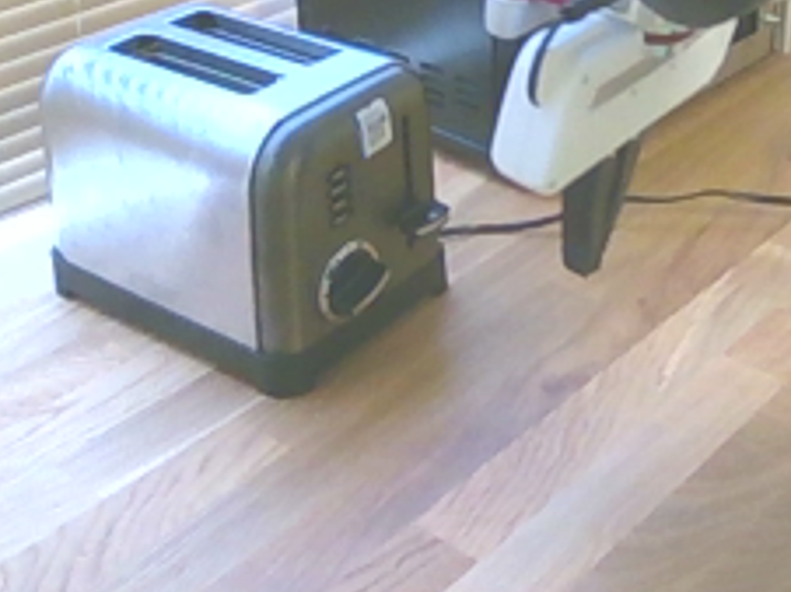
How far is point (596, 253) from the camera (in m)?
0.81
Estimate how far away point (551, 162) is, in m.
0.68
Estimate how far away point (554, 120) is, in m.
0.67
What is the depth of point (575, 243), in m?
0.80
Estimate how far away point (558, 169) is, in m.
0.69
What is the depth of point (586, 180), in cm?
77.2
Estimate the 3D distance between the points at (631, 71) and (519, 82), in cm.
7.6
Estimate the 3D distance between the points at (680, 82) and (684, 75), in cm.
0.4
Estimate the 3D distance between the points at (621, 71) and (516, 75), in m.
0.06
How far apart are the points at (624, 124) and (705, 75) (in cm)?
9.6
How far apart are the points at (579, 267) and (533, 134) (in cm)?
15.5
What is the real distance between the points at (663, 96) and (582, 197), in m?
0.07
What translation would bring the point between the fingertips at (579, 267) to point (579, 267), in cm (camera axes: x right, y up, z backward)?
0.0, 0.1, 1.0
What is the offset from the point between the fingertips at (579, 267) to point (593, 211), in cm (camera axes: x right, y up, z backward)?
0.6, 3.4, 4.0
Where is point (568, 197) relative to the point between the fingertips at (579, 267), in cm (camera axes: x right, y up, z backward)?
-0.7, 4.2, 3.4
